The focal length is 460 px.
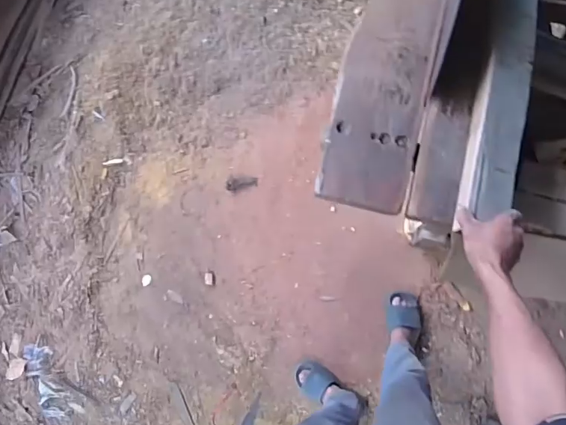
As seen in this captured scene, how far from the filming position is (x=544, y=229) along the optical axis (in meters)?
0.747

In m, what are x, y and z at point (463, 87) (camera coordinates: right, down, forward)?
(0.324, -0.232, 0.775)

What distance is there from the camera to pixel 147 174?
1608 mm

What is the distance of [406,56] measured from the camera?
793 mm

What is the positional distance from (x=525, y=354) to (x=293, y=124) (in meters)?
1.220

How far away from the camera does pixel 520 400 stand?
15.73 inches

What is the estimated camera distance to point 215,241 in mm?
1491

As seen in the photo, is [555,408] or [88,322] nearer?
[555,408]

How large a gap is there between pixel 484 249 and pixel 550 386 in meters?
0.240

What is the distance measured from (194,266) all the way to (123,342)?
15.13 inches

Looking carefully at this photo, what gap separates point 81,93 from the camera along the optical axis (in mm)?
1673

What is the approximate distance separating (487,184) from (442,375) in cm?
91.4

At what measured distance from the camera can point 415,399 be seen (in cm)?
79.2

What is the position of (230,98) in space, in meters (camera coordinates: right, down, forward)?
(-0.203, -0.411, 1.653)

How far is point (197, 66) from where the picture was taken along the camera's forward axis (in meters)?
1.697

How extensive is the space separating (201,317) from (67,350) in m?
0.554

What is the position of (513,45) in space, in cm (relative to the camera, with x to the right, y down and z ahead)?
(39.3, -29.8, 69.6)

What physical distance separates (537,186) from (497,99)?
188mm

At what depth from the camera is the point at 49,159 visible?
64.56 inches
